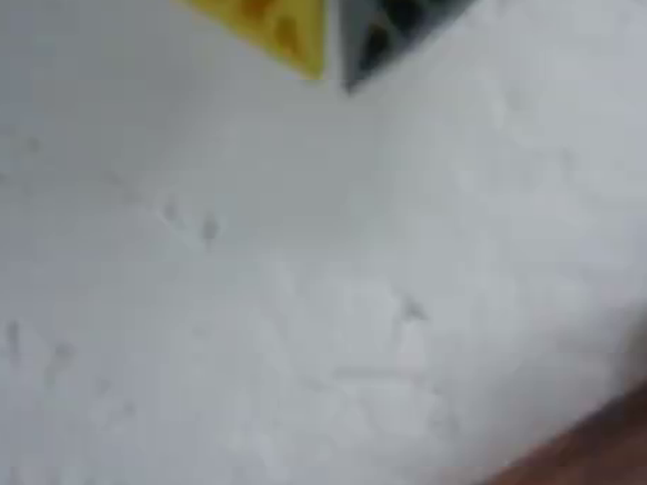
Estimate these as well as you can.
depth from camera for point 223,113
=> 159 millimetres
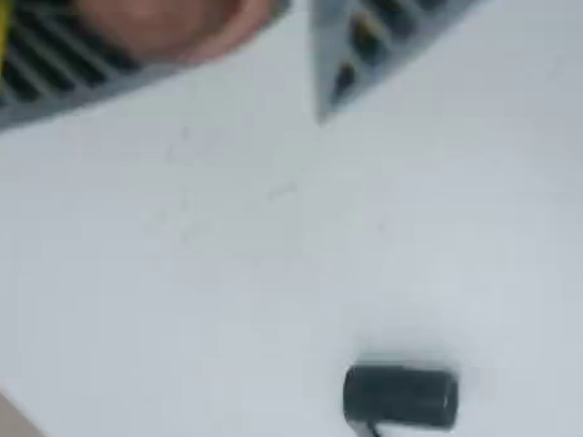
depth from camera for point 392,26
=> 92 millimetres
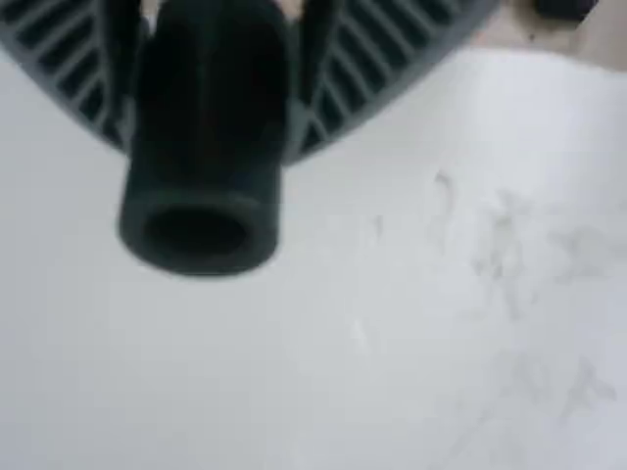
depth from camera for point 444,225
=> 227 millimetres
